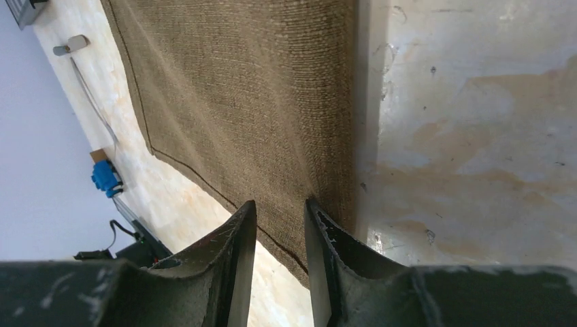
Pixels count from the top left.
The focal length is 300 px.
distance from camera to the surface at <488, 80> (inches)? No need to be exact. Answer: 3 in.
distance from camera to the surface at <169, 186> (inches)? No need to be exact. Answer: 13 in.
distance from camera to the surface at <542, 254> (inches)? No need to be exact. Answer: 3 in.
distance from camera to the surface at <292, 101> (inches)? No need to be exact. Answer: 5 in.
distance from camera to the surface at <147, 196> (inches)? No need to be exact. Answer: 18 in.
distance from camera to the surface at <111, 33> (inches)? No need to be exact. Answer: 10 in.
